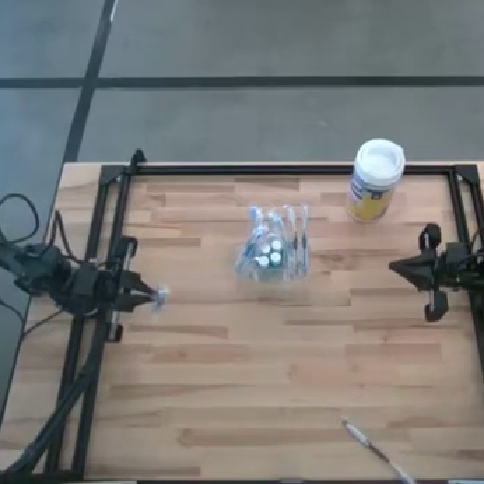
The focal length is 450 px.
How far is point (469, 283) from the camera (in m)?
0.84
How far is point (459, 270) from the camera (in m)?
0.78
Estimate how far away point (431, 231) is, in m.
0.87
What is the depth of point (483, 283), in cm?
84.2
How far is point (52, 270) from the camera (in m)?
0.71
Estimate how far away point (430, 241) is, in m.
0.89
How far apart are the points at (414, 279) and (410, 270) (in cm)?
2.9
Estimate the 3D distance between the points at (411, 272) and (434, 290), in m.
0.05
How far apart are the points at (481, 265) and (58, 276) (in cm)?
74.0
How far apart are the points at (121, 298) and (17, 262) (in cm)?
22.3
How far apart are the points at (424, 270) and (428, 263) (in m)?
0.03
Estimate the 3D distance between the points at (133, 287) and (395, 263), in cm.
48.3
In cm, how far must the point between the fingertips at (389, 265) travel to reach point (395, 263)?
1.1
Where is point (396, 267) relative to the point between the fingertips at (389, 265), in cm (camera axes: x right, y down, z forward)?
1.1, 0.5, -0.9
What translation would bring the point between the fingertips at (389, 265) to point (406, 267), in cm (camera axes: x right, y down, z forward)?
2.9, 0.5, -1.1
